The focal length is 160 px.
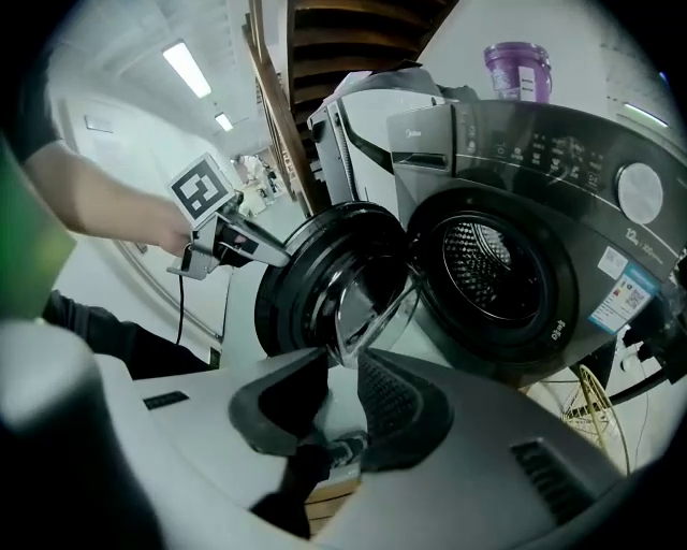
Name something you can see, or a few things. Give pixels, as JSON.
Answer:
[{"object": "door glass", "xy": [361, 297]}]

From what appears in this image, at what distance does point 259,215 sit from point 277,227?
1545 mm

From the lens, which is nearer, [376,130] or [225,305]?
[376,130]

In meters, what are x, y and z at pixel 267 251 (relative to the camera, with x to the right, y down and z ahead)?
(-0.108, -0.026, 0.215)

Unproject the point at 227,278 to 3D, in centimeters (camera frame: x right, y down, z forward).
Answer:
(-123.9, 8.9, 148.9)

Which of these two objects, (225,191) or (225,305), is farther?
(225,305)

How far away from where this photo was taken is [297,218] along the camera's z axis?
2.36 m

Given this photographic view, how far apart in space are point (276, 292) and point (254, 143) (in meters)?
5.37

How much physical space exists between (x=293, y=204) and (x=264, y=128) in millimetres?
2774

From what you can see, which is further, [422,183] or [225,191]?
[422,183]

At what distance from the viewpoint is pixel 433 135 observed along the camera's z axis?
0.23 m

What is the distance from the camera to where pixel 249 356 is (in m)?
0.83

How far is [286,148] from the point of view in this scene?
126.0 centimetres

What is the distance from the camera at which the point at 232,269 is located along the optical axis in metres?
1.71

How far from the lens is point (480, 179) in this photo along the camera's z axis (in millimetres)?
205

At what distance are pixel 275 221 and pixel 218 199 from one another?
2.82 metres

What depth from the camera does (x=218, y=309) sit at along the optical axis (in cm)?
110.8

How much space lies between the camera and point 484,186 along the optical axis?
204 mm
